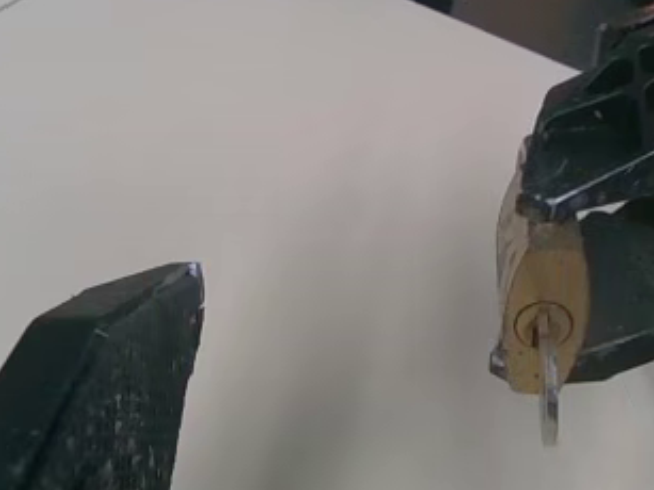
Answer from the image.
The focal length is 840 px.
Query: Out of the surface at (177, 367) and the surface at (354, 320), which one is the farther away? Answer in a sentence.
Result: In this photo, of the surface at (177, 367) and the surface at (354, 320), the more distant one is the surface at (354, 320).
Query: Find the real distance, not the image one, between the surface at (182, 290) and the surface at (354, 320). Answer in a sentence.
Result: The distance from the surface at (182, 290) to the surface at (354, 320) is 207 millimeters.
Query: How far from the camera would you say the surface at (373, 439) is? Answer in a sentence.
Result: Seen from the camera, the surface at (373, 439) lies at a depth of 264 millimeters.
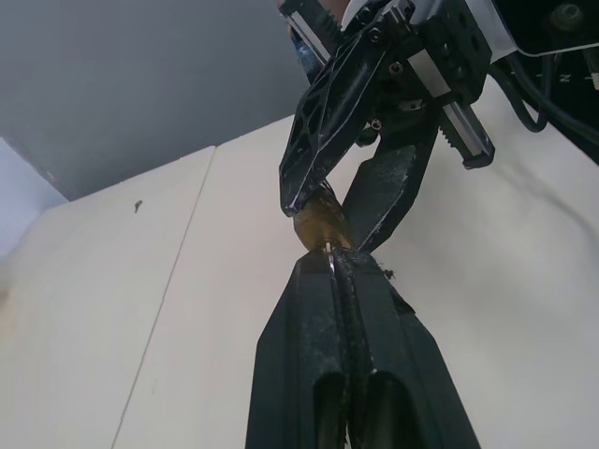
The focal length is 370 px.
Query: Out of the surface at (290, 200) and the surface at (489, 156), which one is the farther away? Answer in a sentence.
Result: In this photo, of the surface at (290, 200) and the surface at (489, 156), the more distant one is the surface at (489, 156).
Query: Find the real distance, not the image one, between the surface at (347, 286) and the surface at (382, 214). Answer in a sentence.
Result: The distance from the surface at (347, 286) to the surface at (382, 214) is 50 millimeters.
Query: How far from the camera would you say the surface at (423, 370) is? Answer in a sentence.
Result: Seen from the camera, the surface at (423, 370) lies at a depth of 60 millimeters.
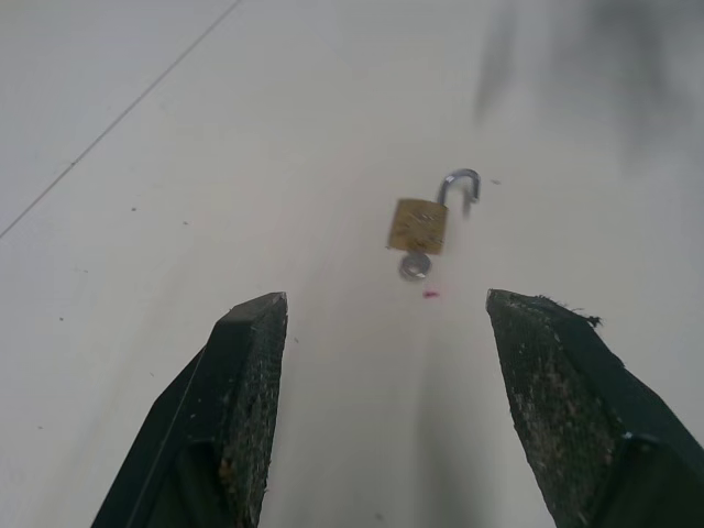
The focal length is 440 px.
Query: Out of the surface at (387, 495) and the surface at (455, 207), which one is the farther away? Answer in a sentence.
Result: In this photo, of the surface at (387, 495) and the surface at (455, 207), the more distant one is the surface at (455, 207).
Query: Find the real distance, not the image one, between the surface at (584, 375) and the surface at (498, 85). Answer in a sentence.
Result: The distance from the surface at (584, 375) to the surface at (498, 85) is 240 millimeters.
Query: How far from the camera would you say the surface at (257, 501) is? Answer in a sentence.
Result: Seen from the camera, the surface at (257, 501) lies at a depth of 75 millimeters.
